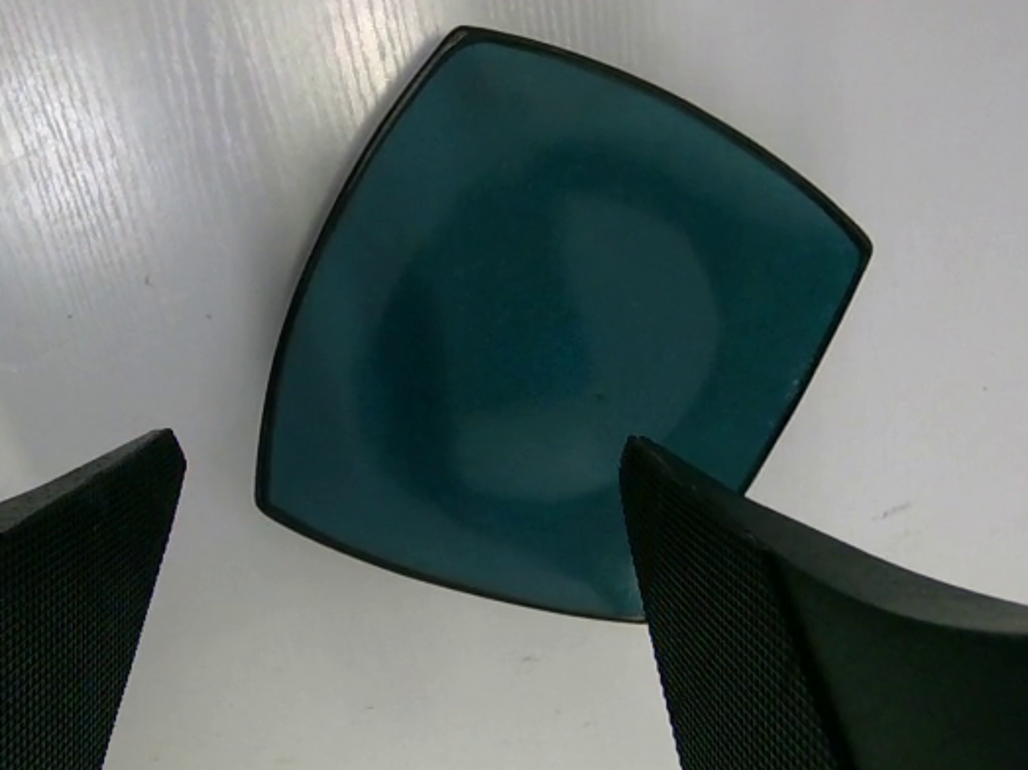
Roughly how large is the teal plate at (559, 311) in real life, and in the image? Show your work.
Actual size ≈ 18.6 cm
Edges: (428, 581), (671, 96)
Apparent size = √((671 - 428)² + (581 - 96)²) = 542 px
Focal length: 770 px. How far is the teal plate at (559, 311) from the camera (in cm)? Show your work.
Depth = focal length · actual size / apparent size = 770 · 18.6 / 542 = 26.4 cm
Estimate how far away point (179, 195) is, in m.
0.242
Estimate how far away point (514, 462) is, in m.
0.276
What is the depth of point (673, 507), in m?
0.117
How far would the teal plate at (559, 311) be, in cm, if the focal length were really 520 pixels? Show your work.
Depth = focal length · actual size / apparent size = 520 · 18.6 / 542 = 17.8 cm
